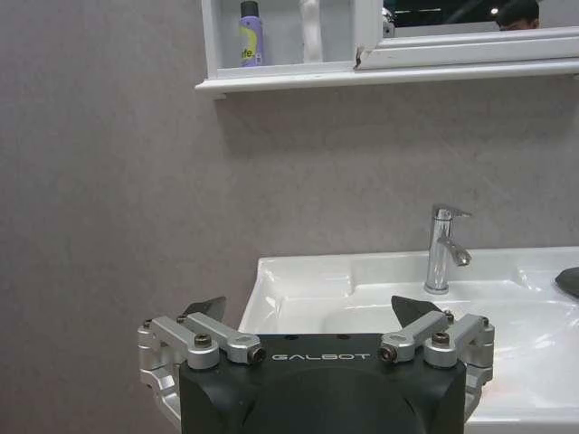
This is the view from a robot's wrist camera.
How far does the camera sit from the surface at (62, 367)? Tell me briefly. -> The depth is 928 millimeters.
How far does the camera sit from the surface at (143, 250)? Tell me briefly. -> The depth is 843 millimeters.
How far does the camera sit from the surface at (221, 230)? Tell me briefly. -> The depth is 824 millimeters.
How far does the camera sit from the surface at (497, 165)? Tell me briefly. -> The depth is 768 millimeters.
